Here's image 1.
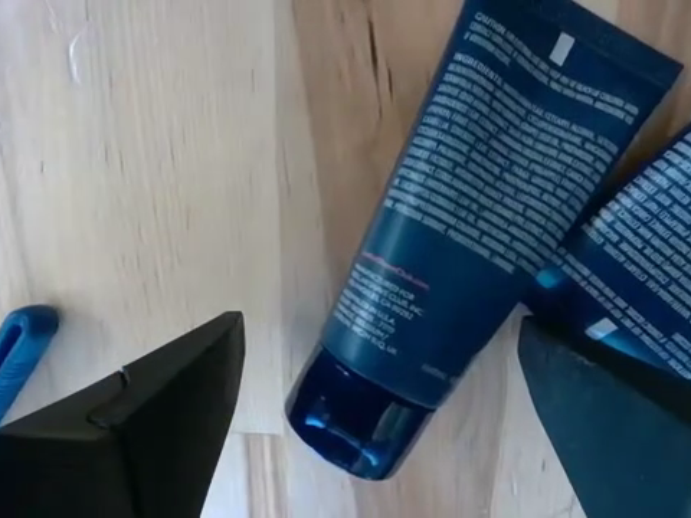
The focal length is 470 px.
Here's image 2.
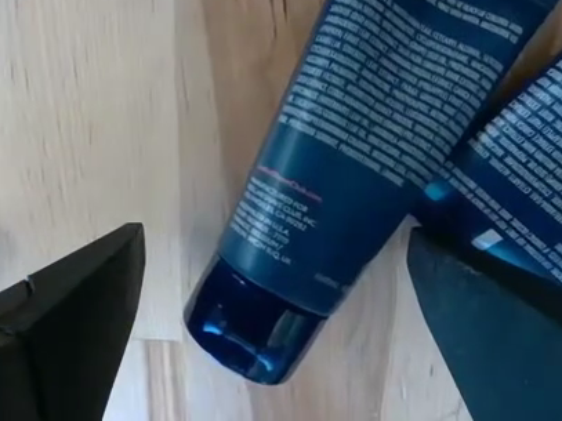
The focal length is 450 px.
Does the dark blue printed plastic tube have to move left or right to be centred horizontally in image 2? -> Left.
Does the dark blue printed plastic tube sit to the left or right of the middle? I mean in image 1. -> Right.
